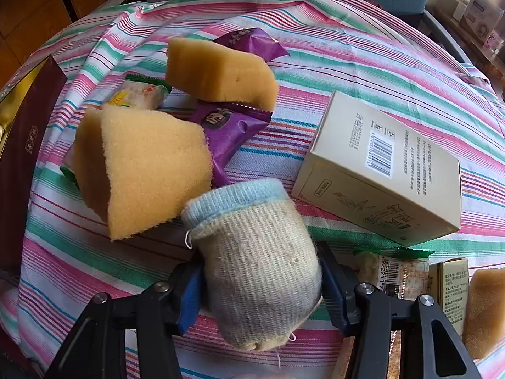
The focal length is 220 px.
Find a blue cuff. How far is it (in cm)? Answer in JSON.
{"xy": [225, 199], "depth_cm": 9.0}
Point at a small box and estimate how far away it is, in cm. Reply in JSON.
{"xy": [367, 169], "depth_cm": 9.0}
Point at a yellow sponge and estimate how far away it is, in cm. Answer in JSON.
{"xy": [207, 70], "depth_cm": 10.8}
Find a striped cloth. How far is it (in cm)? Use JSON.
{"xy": [343, 44], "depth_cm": 21.2}
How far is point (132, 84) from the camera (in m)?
0.147
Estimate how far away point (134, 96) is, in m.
0.139
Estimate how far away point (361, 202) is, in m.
0.106
